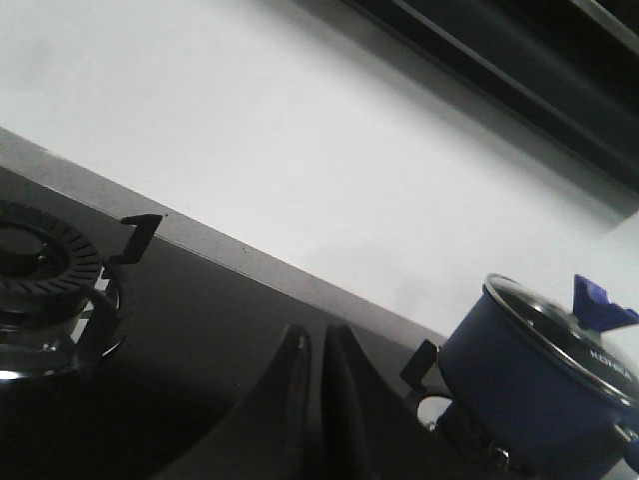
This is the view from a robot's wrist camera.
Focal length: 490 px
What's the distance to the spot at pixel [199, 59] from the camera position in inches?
From the lens, the spot at pixel [199, 59] is about 20.6 inches away.
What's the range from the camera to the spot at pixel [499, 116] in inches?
The spot at pixel [499, 116] lies at roughly 23.9 inches from the camera.
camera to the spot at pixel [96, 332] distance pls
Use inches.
The spot at pixel [96, 332] lies at roughly 11.1 inches from the camera.
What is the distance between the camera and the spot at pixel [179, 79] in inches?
From the lens, the spot at pixel [179, 79] is about 20.9 inches away.
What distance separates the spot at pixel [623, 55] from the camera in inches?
Measured from the camera, the spot at pixel [623, 55] is 21.5 inches away.
